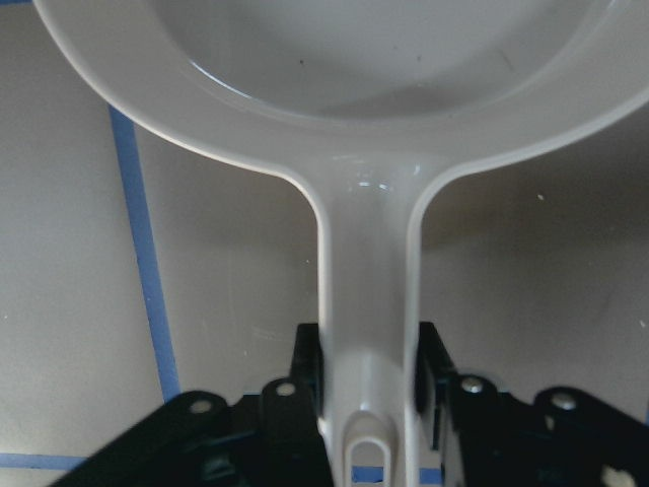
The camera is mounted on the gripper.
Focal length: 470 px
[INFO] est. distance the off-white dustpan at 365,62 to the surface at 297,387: 128 mm.
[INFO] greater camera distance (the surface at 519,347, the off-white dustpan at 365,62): The surface at 519,347.
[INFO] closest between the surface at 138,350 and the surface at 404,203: The surface at 404,203.
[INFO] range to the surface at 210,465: 100 mm.
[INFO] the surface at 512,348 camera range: 220 mm.
